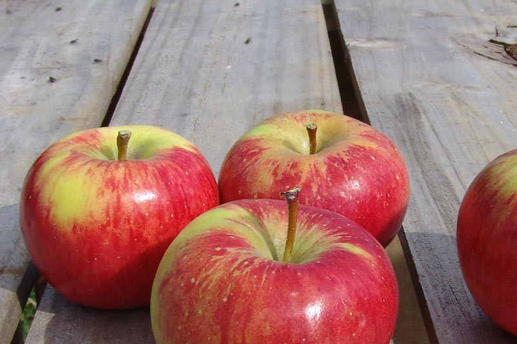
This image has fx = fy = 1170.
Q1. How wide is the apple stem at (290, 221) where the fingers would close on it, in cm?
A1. 0.3 centimetres.

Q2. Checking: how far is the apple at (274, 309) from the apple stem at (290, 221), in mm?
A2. 34 millimetres.

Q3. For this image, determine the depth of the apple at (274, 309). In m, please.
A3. 0.354 metres.

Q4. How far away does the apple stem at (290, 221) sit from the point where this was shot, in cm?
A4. 37.5 centimetres.

